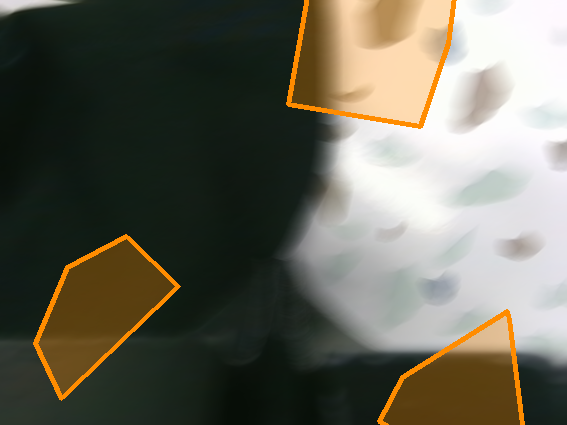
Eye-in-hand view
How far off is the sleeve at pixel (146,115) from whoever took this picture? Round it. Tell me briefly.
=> Estimated at 5 inches.
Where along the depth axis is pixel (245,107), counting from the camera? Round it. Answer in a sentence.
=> It's 5 inches away.
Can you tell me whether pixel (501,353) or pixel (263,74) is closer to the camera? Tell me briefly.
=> Looks like pixel (501,353).
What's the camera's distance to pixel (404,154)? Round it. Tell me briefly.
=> 6 inches or so.
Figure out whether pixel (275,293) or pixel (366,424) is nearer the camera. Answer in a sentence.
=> Pixel (366,424) is closest.
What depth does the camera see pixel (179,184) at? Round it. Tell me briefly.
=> 6 inches or so.
